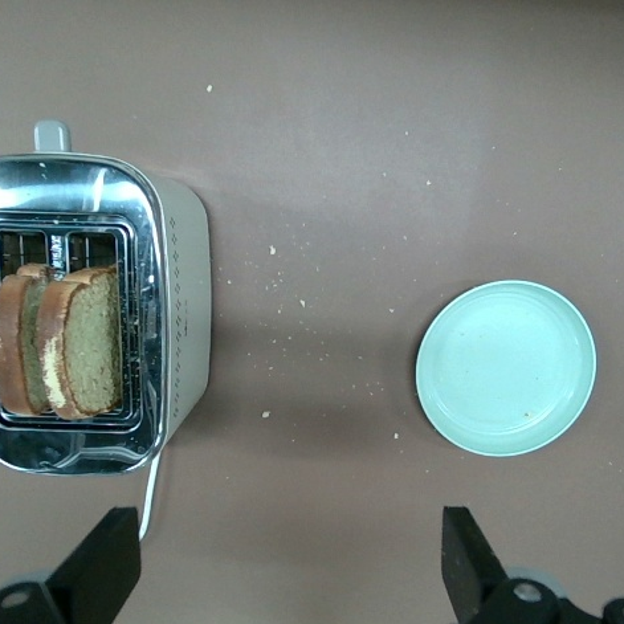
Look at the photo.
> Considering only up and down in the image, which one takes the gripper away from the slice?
down
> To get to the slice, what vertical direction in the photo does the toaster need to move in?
down
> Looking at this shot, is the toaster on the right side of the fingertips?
nope
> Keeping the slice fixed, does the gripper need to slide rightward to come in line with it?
nope
